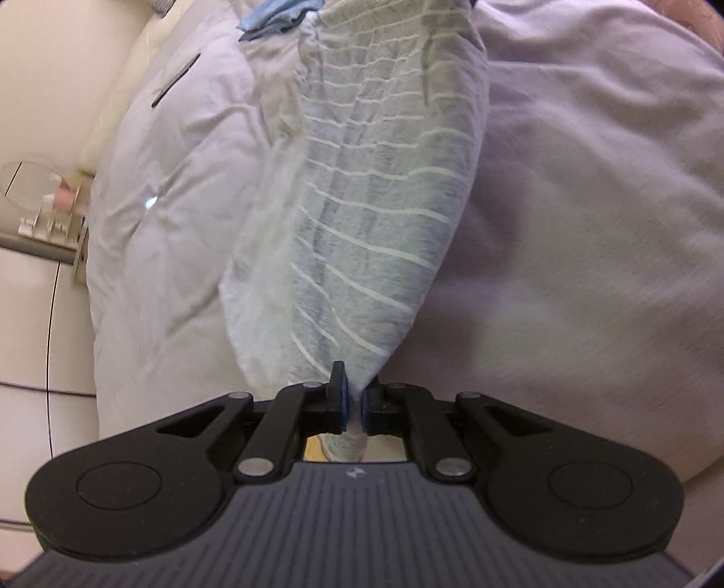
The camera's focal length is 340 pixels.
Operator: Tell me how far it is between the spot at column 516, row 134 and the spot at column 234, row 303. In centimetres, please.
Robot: around 23.1 cm
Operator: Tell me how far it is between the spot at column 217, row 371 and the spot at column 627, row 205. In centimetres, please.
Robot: around 37.9 cm
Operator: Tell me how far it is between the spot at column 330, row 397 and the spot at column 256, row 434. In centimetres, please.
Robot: around 3.4 cm
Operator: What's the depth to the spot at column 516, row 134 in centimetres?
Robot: around 14.8 cm
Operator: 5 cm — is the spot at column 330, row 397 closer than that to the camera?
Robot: no
